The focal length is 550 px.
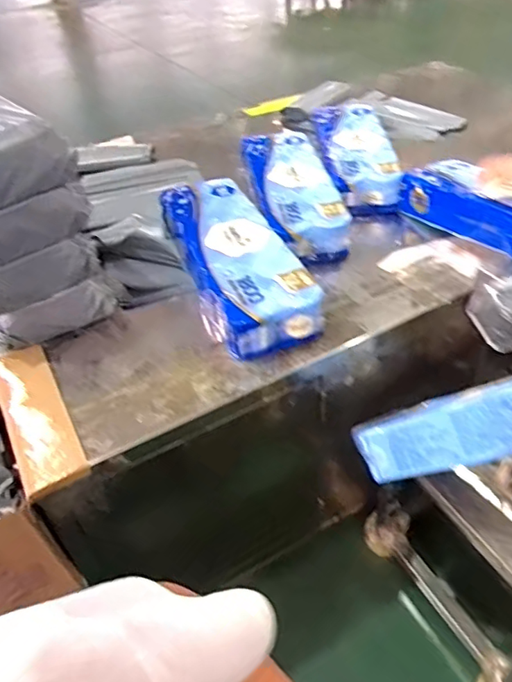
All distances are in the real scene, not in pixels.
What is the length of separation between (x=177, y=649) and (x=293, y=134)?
1.780 metres

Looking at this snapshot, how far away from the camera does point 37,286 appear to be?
113.2 centimetres

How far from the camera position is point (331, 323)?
120.0 centimetres

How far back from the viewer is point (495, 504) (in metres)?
1.197

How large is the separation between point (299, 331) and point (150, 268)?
55.1 cm

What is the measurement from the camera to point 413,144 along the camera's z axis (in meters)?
2.026

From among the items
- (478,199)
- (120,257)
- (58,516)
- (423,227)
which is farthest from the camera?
(423,227)

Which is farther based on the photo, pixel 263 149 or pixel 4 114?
pixel 263 149

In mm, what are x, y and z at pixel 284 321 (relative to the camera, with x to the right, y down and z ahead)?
(59, -41, 1114)

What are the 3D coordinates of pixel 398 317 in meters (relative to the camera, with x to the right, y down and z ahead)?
(0.329, -0.056, 1.240)

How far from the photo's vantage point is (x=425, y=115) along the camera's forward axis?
1985 millimetres

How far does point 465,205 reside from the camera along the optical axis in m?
1.335

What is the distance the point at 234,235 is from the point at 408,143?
3.558 ft

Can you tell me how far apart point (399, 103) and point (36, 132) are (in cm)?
153.8

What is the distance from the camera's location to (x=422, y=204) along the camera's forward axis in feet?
4.776

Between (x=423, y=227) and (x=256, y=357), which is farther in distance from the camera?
(x=423, y=227)

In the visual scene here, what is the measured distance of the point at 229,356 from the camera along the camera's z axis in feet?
3.798

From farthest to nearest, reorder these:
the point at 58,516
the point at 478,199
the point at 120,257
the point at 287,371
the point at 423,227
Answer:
1. the point at 423,227
2. the point at 120,257
3. the point at 478,199
4. the point at 287,371
5. the point at 58,516

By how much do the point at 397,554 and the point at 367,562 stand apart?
0.314 feet

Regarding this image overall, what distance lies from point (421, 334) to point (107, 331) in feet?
2.421

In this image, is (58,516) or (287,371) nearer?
(58,516)

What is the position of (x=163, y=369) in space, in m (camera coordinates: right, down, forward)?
(-0.185, 0.055, 1.122)

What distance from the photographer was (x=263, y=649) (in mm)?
394
